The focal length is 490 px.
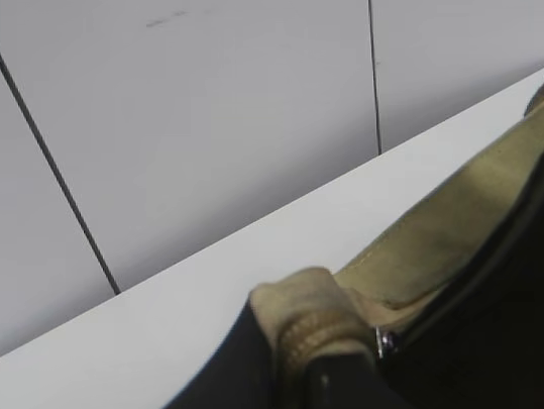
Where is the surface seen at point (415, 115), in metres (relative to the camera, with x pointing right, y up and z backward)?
(0.200, 0.124, -0.690)

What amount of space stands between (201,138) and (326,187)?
0.157 metres

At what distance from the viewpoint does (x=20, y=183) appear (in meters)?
0.426

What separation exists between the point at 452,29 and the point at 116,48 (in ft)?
1.473

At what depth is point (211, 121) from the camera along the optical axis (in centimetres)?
50.9

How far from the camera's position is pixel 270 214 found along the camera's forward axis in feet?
1.809

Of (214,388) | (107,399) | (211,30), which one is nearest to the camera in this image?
(214,388)

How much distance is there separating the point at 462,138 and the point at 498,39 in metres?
0.218

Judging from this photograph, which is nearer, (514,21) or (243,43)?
(243,43)

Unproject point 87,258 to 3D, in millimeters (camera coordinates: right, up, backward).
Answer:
(-180, -52, -490)

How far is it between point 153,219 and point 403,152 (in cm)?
30.5

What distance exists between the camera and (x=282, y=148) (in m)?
0.579

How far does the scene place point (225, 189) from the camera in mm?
557

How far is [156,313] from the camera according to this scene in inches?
18.20

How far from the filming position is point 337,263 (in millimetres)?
470

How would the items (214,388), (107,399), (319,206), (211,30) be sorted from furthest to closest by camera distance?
(319,206) > (211,30) > (107,399) > (214,388)

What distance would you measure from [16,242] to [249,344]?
419 mm

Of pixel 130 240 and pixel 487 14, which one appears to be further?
pixel 487 14

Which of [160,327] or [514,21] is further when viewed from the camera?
[514,21]

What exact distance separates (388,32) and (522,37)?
11.34 inches

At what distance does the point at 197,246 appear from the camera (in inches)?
22.24

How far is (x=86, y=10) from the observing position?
1.308ft

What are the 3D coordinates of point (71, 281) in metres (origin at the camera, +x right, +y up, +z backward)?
(-0.196, -0.075, -0.491)
